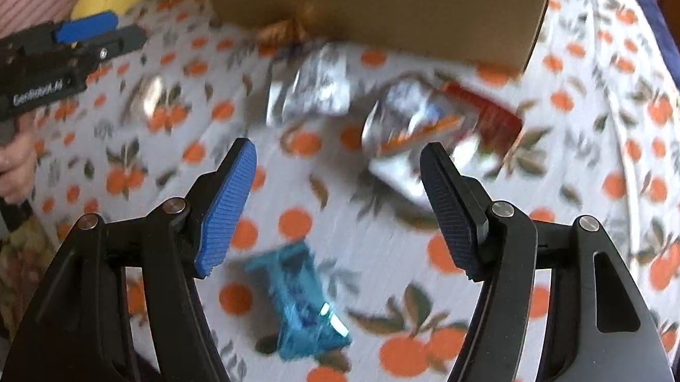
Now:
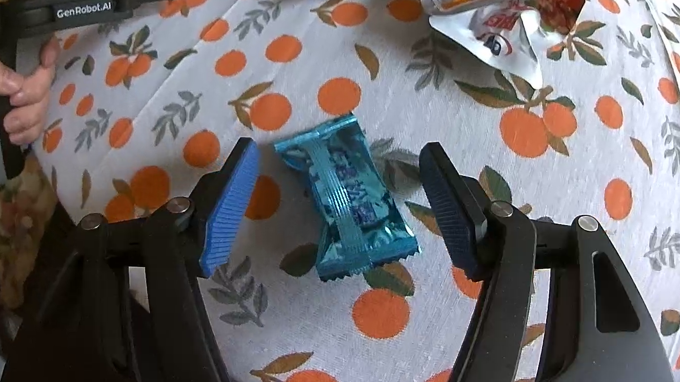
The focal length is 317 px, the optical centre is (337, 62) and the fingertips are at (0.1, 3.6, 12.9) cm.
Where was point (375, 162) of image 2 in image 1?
[321, 279]
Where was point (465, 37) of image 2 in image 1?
[400, 176]
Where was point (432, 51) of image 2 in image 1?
[374, 183]
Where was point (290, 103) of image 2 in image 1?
[256, 227]
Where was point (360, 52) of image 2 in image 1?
[313, 183]
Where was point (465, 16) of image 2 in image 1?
[402, 155]
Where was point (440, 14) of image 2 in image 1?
[378, 158]
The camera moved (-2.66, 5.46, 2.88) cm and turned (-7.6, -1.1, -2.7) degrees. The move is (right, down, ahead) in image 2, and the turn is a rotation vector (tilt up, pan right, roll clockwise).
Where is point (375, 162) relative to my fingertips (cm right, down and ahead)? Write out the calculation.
Match in image 1: (321, 279)
Lens distortion: too large to triangulate
Depth by eye ≈ 12.8 cm
Right of the camera ≈ 1.6 cm
Down from the camera ≈ 4.2 cm
From the fingertips = (right, down, depth) - fingertips = (1.6, 4.2, 12.8) - (0.1, 3.6, 12.9) = (1.5, 0.6, -0.1) cm
Is that point where the fingertips would close? yes
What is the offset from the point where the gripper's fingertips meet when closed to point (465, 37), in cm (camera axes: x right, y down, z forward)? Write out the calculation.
Match in image 1: (400, 176)
Lens distortion: too large to triangulate
Depth by eye ≈ 14.6 cm
Right of the camera ≈ 6.3 cm
Down from the camera ≈ -1.2 cm
From the fingertips = (right, down, depth) - fingertips = (6.3, -1.2, 14.6) - (0.1, 3.6, 12.9) = (6.2, -4.8, 1.7) cm
Is that point where the fingertips would close? no
